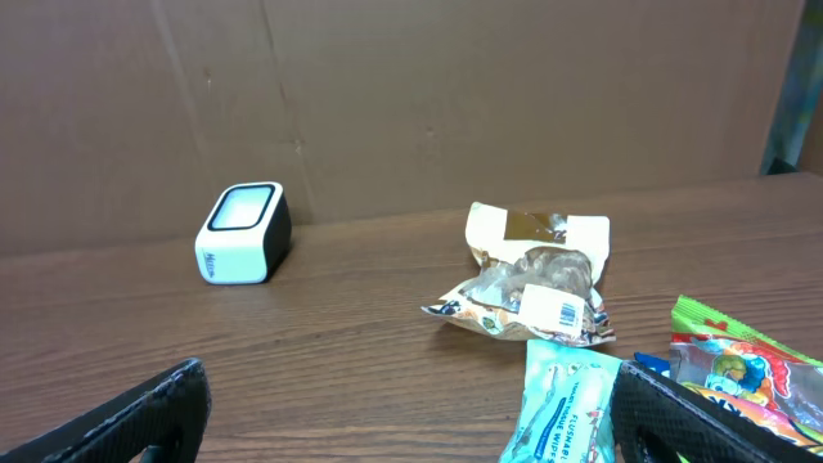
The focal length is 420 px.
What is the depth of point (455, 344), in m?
0.368
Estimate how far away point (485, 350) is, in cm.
35.5
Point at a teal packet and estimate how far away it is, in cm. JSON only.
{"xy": [563, 422], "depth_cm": 24.5}
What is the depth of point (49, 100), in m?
0.595
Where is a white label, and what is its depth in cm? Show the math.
Pixel: (549, 306)
Opposite edges: (521, 303), (582, 316)
Span in the image = √((582 − 521)² + (316 − 303)²) = 62 px
True span ≈ 4.8 cm
Depth = focal length × true span / span in the image = 420 × 4.8 / 62 = 32.5 cm
